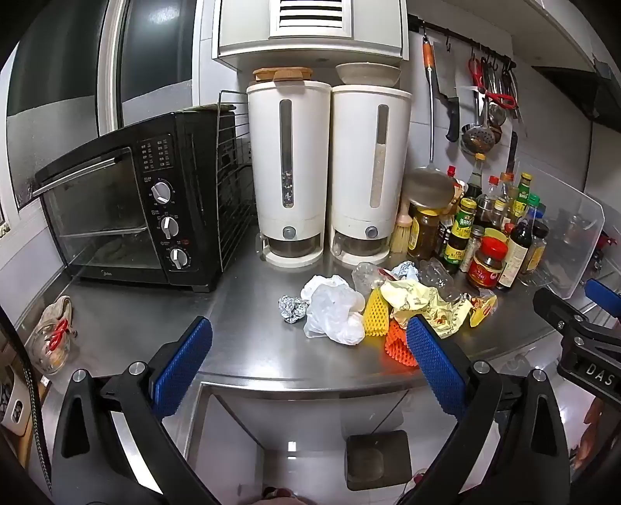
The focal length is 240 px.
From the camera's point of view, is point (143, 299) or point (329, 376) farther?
point (143, 299)

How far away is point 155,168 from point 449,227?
628mm

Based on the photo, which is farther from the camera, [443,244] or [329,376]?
[443,244]

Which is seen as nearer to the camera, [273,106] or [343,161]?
[273,106]

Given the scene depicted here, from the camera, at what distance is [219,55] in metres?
0.372

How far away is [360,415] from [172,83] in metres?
1.102

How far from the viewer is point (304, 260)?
546mm

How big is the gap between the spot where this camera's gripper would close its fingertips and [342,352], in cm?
25.8

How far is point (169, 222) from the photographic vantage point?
36.5 cm

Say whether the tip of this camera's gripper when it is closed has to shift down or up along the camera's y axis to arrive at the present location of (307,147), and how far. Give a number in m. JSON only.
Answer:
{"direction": "up", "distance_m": 0.223}

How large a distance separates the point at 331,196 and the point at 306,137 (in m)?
0.168

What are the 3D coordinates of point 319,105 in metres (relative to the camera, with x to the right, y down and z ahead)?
(0.015, -0.262, 0.375)

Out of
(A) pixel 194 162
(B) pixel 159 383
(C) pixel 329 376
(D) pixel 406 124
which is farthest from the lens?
(D) pixel 406 124

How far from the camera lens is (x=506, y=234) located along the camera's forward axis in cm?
47.6

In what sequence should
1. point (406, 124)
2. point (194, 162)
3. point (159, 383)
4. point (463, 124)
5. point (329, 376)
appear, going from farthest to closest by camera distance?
point (463, 124)
point (406, 124)
point (194, 162)
point (329, 376)
point (159, 383)

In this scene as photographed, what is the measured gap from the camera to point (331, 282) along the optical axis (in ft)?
1.550

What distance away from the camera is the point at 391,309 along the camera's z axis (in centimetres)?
40.0

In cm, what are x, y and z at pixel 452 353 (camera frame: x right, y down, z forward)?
(5.3, 3.8, 7.2)

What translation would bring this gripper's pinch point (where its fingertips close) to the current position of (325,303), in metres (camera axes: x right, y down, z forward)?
(0.024, 0.050, 0.252)

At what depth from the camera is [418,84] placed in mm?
468

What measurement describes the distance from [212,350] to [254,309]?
11.5 cm

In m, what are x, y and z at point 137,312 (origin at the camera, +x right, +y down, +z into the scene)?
(-0.363, 0.130, 0.392)

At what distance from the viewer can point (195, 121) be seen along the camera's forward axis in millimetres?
333

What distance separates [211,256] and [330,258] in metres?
0.277

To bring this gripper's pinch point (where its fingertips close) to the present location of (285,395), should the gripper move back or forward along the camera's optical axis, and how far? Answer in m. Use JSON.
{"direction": "forward", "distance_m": 0.168}

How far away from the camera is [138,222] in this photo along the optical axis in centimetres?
37.4

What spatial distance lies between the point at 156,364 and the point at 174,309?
1.360ft
